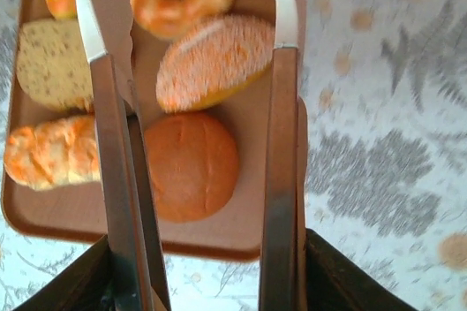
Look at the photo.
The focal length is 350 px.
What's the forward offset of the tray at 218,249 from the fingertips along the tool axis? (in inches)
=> roughly 6.1 inches
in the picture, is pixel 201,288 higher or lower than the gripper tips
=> lower
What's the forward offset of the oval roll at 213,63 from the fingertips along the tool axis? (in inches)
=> roughly 7.5 inches
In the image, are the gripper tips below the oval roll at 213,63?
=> yes
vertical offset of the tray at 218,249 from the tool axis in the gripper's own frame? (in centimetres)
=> 16.0 centimetres down
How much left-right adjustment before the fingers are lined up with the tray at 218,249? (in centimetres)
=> 1.2 centimetres to the right
